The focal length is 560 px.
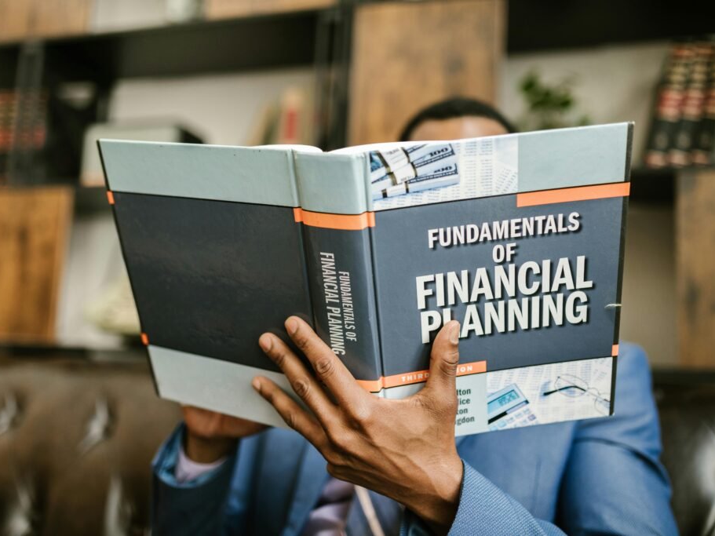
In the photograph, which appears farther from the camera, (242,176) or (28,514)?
(28,514)

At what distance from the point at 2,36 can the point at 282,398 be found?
1796 millimetres

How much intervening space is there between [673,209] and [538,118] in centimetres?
43

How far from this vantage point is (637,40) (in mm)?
1499

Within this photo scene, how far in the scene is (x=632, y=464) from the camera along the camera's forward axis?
2.46 ft

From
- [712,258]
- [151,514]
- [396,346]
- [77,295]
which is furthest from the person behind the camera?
[77,295]

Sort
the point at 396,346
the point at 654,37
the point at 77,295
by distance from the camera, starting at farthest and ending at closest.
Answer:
the point at 77,295, the point at 654,37, the point at 396,346

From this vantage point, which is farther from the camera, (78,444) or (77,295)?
(77,295)

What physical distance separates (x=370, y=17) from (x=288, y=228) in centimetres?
107

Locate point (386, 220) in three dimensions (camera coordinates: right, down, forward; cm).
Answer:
(3, -4, 52)

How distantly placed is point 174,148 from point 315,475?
22.0 inches

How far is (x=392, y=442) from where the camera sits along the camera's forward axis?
567 millimetres

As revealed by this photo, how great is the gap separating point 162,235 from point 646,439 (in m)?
0.72

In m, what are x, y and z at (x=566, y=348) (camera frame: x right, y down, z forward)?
(0.22, 0.08, 0.58)

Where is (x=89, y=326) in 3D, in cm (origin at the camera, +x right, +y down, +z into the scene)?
(-91, 20, 192)

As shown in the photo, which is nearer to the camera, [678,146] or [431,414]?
[431,414]

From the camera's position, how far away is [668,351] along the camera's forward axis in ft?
4.65

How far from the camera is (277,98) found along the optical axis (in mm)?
1826

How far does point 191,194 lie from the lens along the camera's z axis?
0.59 meters

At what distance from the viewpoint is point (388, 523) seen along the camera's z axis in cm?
76

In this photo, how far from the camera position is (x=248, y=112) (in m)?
1.87

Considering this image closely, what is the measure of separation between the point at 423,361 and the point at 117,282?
55.9 inches

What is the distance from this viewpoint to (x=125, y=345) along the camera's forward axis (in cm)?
175
